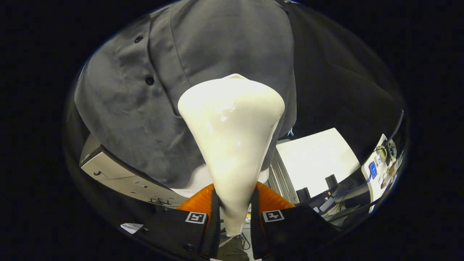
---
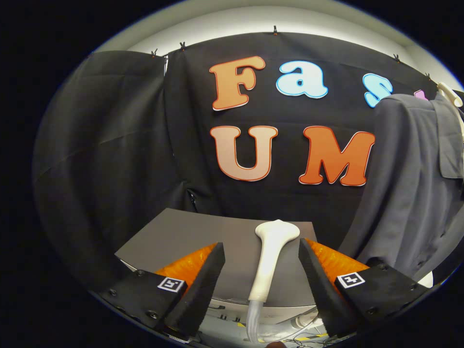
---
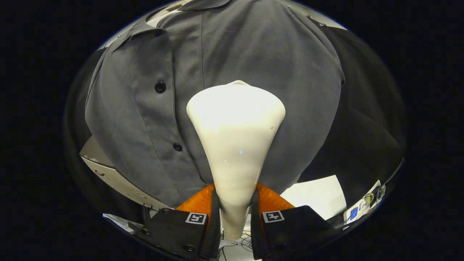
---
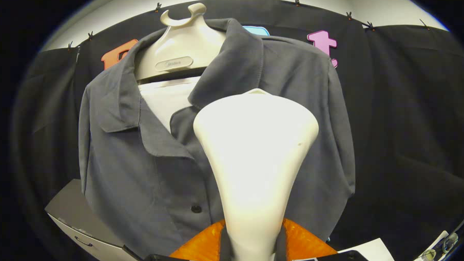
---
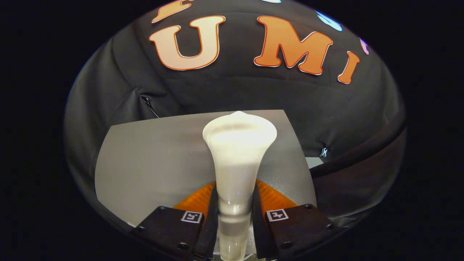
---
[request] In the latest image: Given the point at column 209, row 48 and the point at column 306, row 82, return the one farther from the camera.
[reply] The point at column 306, row 82 is more distant.
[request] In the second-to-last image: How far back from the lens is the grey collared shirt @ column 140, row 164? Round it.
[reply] Its depth is about 7 inches.
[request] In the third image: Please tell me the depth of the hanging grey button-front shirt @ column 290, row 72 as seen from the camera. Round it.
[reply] I'd say 4 inches.
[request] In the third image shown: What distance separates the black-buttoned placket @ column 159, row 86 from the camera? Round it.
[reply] Looks like 4 inches.
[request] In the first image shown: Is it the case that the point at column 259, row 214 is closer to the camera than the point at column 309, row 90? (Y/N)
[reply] Y
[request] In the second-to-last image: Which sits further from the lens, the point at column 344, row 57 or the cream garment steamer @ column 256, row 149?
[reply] I think the point at column 344, row 57.
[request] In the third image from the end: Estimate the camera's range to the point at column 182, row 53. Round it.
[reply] I'd estimate 3 inches.
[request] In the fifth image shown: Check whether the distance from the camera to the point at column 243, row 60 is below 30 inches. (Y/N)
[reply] Y
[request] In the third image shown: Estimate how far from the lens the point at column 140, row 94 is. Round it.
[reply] It's 4 inches away.
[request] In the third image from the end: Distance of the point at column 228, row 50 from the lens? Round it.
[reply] Roughly 4 inches.
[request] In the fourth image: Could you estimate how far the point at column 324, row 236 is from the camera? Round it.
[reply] Its depth is about 6 inches.
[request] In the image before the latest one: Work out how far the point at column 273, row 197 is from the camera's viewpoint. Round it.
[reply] 4 inches or so.
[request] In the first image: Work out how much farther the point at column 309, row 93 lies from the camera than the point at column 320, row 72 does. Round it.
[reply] Estimated 7 inches.
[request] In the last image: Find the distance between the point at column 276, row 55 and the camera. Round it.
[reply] The depth is 16 inches.
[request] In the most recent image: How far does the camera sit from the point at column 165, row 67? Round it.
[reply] It's roughly 18 inches from the lens.
